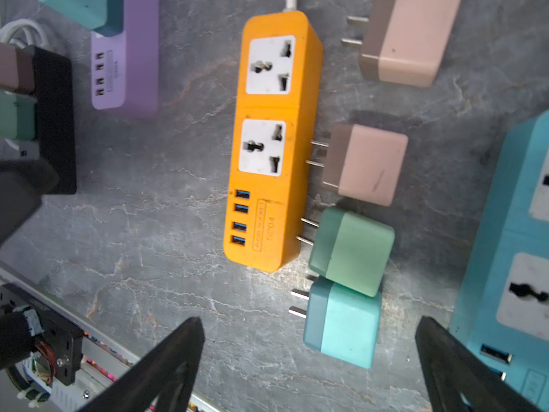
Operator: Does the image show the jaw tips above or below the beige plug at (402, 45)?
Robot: Below.
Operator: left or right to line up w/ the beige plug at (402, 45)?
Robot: Right.
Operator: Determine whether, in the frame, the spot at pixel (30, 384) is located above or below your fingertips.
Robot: Below.
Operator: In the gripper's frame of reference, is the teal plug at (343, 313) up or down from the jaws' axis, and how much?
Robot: Down by 38 millimeters.
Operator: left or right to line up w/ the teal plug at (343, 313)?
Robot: Right.
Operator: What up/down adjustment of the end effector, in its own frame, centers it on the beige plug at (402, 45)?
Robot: Up by 101 millimeters.
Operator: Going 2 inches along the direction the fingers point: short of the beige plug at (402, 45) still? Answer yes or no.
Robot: Yes.
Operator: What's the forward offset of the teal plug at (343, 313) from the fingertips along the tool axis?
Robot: ~37 millimeters.
